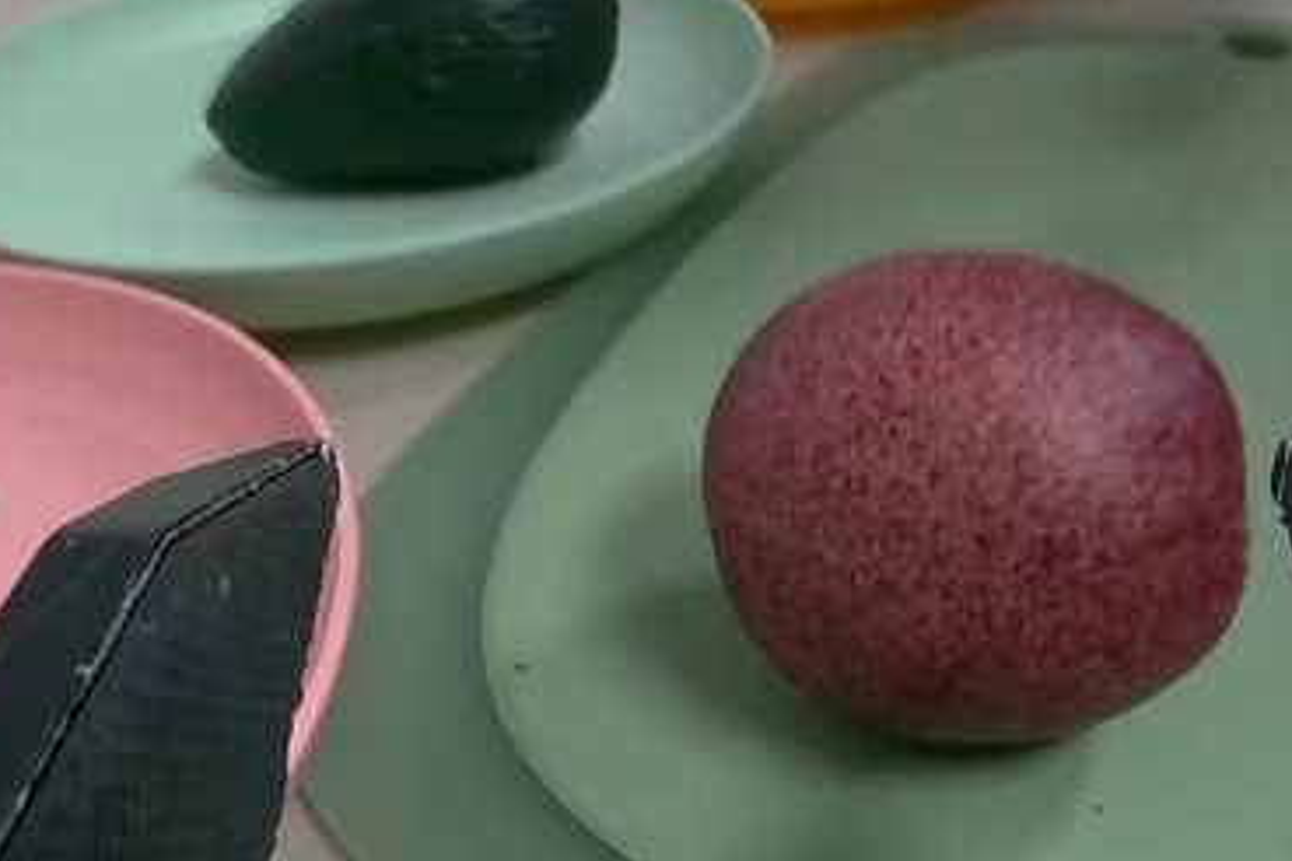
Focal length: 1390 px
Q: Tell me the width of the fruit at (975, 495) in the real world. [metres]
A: roughly 0.059 m
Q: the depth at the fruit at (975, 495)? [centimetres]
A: roughly 14.2 cm
